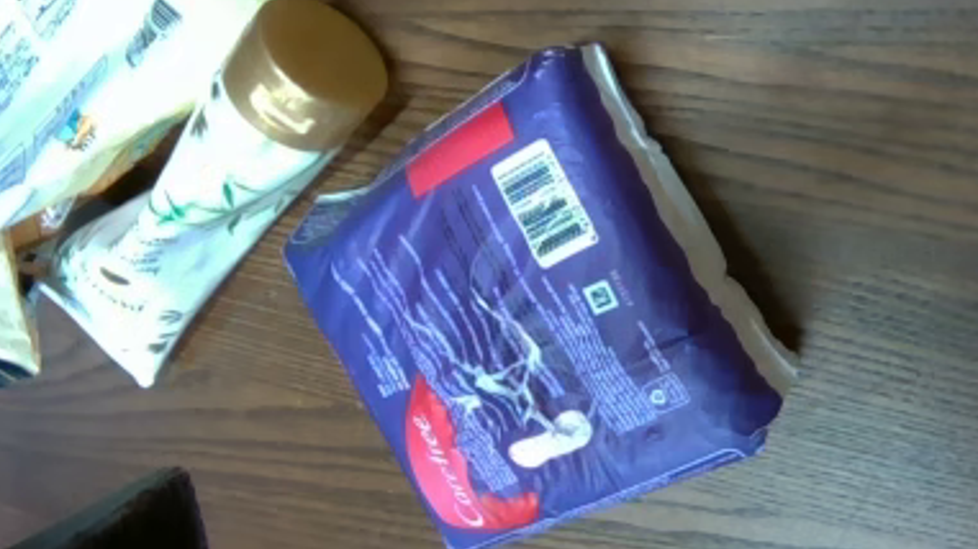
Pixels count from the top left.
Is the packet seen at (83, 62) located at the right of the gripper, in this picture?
No.
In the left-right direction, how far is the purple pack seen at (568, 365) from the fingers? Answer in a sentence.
The left/right displacement of the purple pack relative to the tool tip is 0.9 cm left.
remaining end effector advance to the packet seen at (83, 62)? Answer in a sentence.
Along the tool axis, the packet seen at (83, 62) sits beyond the tool tip by 23.4 cm.
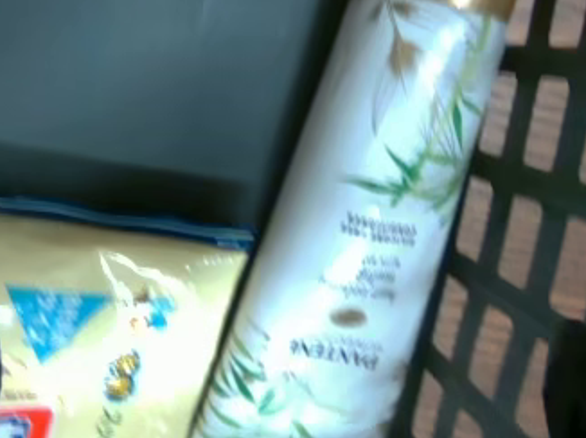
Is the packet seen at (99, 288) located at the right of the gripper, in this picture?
No.
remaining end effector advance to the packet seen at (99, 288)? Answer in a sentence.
Along the tool axis, the packet seen at (99, 288) sits beyond the tool tip by 8.4 cm.
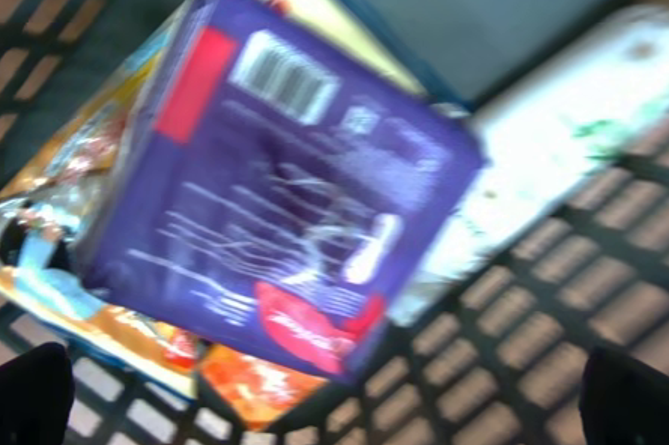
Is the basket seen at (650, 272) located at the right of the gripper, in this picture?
Yes.
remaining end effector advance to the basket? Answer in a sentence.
Along the tool axis, the basket sits beyond the tool tip by 8.5 cm.
